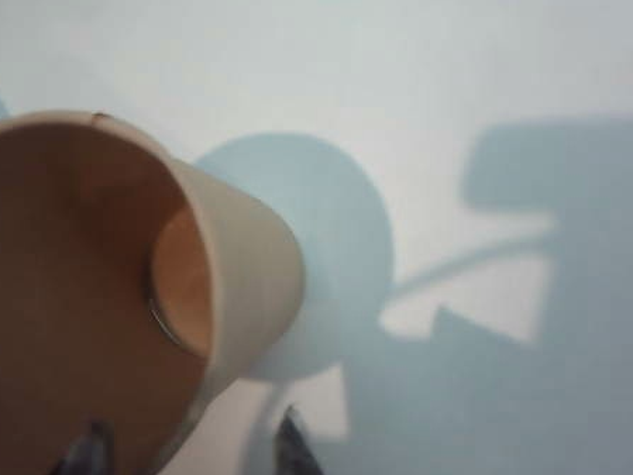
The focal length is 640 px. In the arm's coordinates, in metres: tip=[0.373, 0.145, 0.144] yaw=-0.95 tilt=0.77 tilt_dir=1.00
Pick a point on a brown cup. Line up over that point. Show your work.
Brown cup: at (54, 317)
Spot straight below the gripper: (346, 347)
Offset right in the picture ≈ -0.066 m
Offset up in the picture ≈ 0.009 m
Picture right, in the arm's axes = (cos(yaw), sin(yaw)) = (cos(-0.95), sin(-0.95)) = (0.582, -0.813)
Picture up, in the arm's axes = (-sin(yaw), cos(yaw)) = (0.813, 0.582)
Move = offset right × picture right + offset up × picture up = -0.066 × (0.582, -0.813) + 0.009 × (0.813, 0.582) = (-0.031, 0.059) m
New position = tip + move = (0.373, 0.145) + (-0.031, 0.059) = (0.342, 0.204) m
Length of the move = √((-0.031)² + 0.059²) = 0.067 m
Lined up already (within 0.02 m)? 0.067 ≥ 0.02, so no
